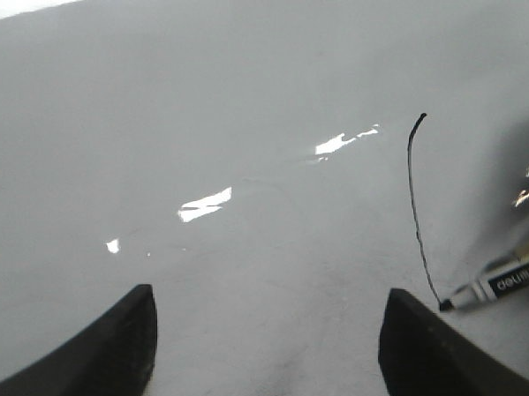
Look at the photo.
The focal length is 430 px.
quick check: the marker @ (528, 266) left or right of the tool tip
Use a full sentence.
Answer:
Relative to my fingers, the marker @ (528, 266) is on my right.
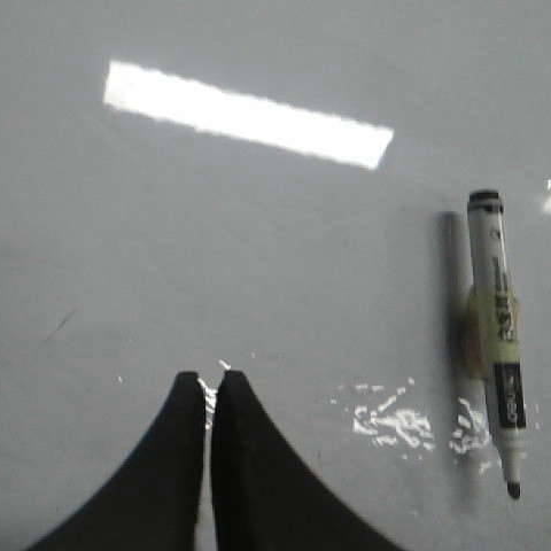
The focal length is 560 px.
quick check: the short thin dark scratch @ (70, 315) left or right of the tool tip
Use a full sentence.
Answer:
Relative to my fingers, the short thin dark scratch @ (70, 315) is on my left.
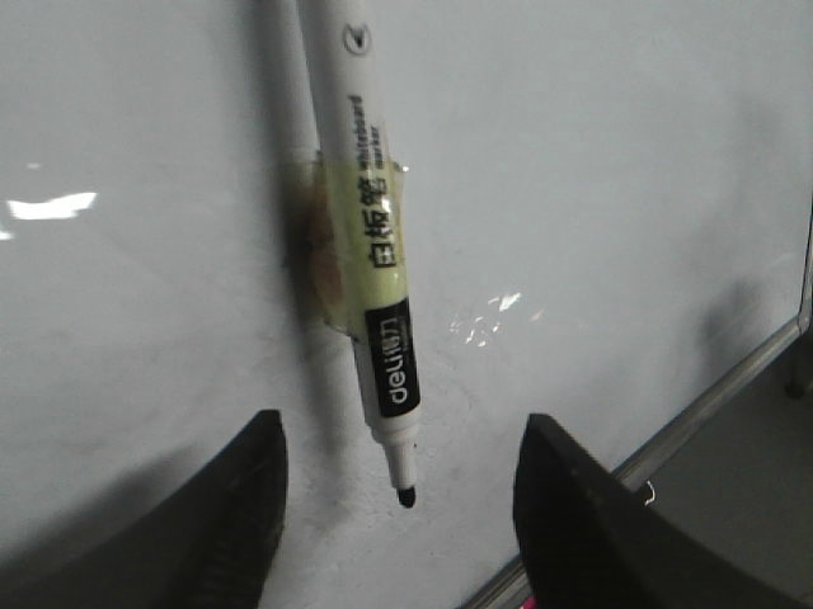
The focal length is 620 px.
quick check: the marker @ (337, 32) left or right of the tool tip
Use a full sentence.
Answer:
Relative to my fingers, the marker @ (337, 32) is on my left.
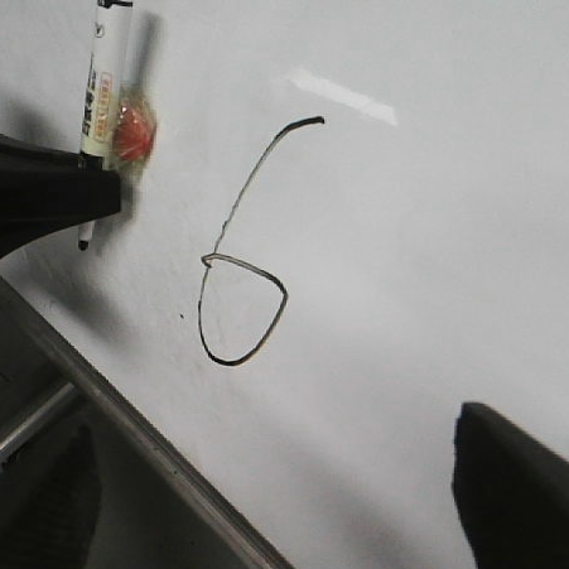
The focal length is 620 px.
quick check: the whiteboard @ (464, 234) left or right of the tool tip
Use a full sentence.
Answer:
Relative to my fingers, the whiteboard @ (464, 234) is on my right.
